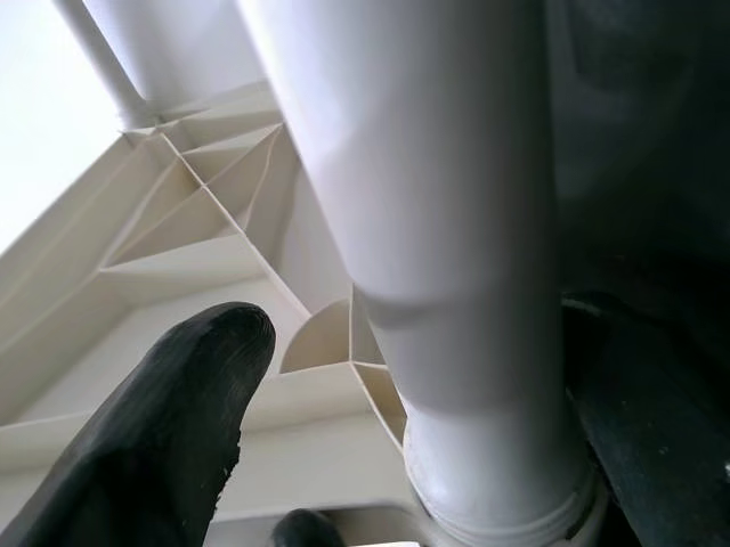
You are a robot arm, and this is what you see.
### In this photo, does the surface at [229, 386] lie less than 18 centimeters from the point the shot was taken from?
Yes.

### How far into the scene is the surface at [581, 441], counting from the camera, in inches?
About 3.4 inches.

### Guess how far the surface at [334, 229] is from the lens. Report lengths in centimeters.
About 7.0 centimeters.

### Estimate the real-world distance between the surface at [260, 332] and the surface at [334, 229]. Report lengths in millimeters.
About 32 millimeters.

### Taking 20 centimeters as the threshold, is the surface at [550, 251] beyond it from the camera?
No.

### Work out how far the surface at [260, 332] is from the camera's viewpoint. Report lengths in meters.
About 0.091 meters.

